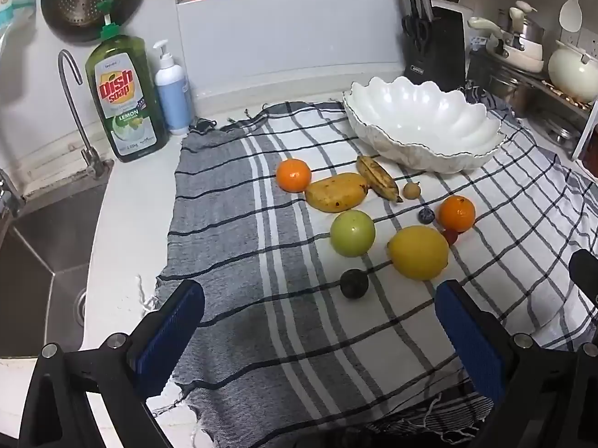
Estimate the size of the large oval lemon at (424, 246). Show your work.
Physical size ≈ 5.6 cm
Opposite edges: (399, 272), (439, 232)
Size in pixels = √((439 - 399)² + (272 - 232)²) = 57 px
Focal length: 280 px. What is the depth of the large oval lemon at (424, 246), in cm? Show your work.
Depth = focal length · physical size / size in pixels = 280 · 5.6 / 57 = 27.5 cm
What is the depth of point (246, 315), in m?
0.246
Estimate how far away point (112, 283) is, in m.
0.259
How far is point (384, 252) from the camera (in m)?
0.304
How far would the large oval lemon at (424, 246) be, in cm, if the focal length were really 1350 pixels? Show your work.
Depth = focal length · physical size / size in pixels = 1350 · 5.6 / 57 = 132.6 cm
